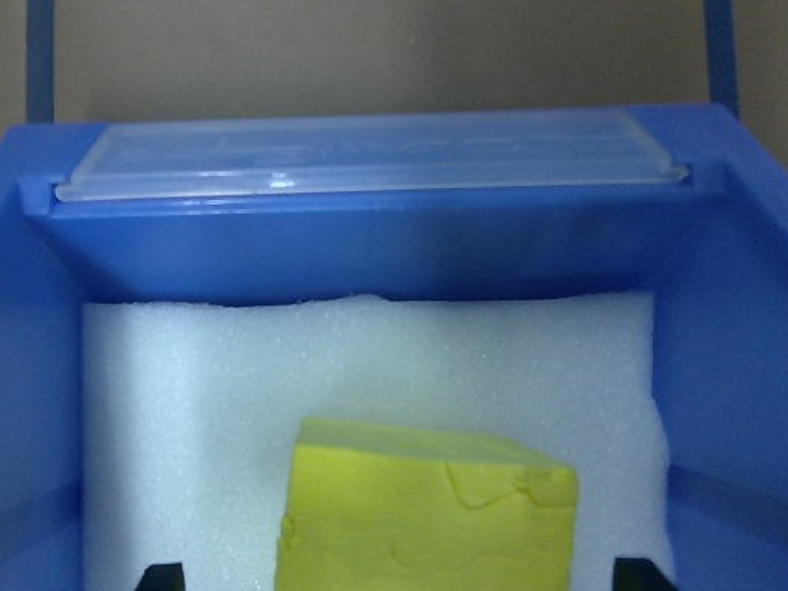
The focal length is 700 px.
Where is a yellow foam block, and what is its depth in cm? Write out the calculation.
Pixel: (427, 540)
Endpoints: (278, 551), (567, 577)
Size in pixels = sqrt((567 - 278)**2 + (577 - 551)**2) = 290 px
True size ~ 6.0 cm
Distance from the camera = focal length * true size / size in pixels = 700 * 6.0 / 290 = 14.5 cm
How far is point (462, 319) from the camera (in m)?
0.21
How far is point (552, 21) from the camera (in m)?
0.24
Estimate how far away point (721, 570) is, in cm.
18.0
